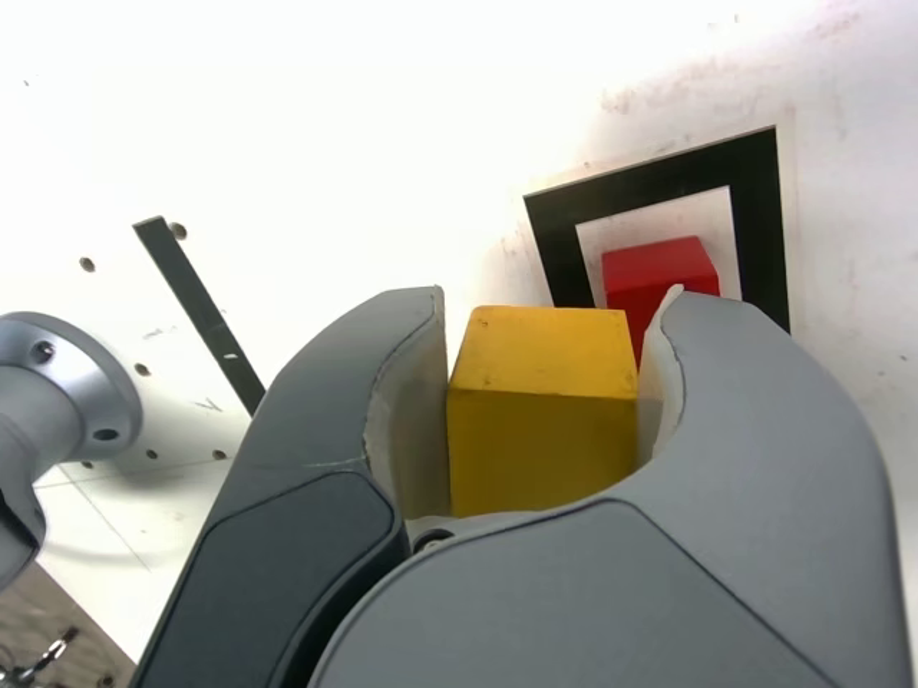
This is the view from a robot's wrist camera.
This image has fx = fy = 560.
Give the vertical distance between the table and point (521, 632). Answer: Its height is 8.1 inches.
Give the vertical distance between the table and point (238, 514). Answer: It's 7.6 inches up.
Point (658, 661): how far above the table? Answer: Its height is 8.1 inches.
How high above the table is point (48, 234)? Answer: Its height is 0.0 inches.
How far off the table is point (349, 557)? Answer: It's 7.7 inches up.
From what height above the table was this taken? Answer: The camera is at 9.3 inches.
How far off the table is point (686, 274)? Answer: It's 1.4 inches up.
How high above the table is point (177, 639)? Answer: Its height is 8.2 inches.
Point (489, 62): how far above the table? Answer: It's 0.0 inches up.
